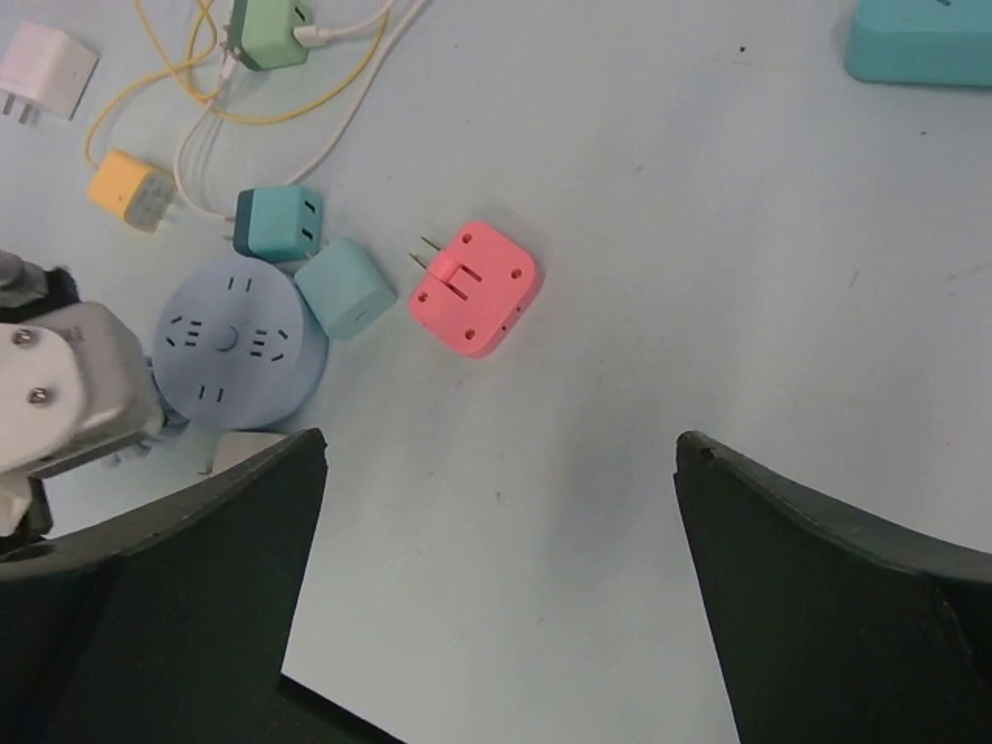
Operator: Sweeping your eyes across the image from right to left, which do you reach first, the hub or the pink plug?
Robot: The pink plug.
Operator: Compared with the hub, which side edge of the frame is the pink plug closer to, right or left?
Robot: Right.
